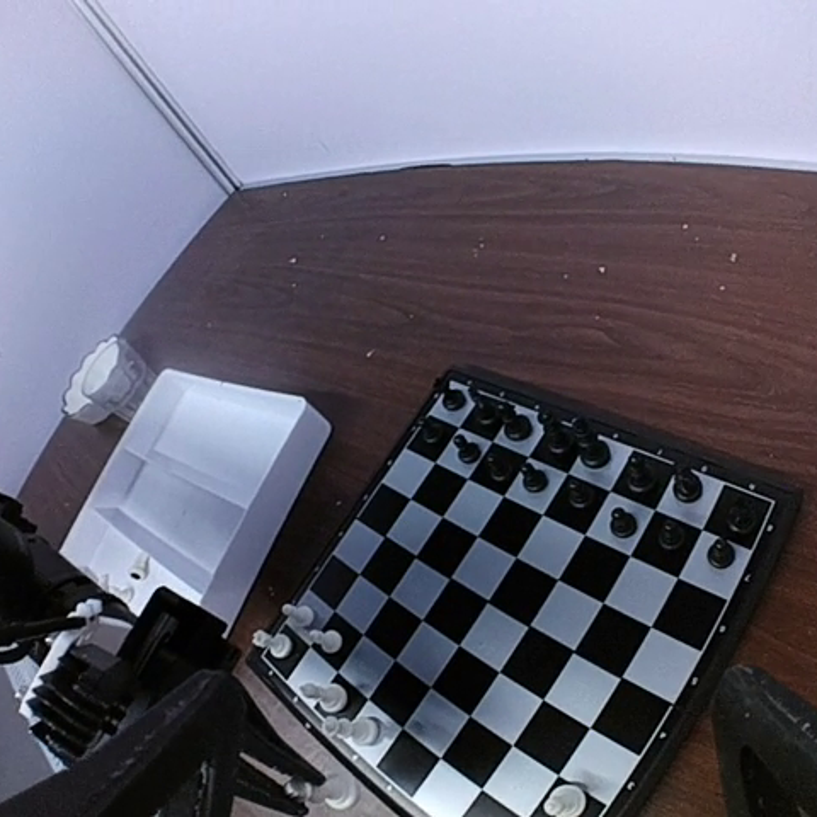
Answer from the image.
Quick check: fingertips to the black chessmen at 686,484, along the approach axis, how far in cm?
21.1
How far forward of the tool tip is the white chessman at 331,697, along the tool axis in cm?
16.6
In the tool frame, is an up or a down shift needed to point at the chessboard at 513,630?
down
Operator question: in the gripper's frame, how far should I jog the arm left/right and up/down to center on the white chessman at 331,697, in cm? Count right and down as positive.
(-9.2, 21.8)
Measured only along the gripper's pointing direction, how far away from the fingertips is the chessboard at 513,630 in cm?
17.9
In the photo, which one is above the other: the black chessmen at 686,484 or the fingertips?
the black chessmen at 686,484
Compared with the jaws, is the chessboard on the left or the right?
right
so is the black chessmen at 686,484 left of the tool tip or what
no
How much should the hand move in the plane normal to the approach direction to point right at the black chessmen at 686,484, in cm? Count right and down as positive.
(12.3, 8.3)
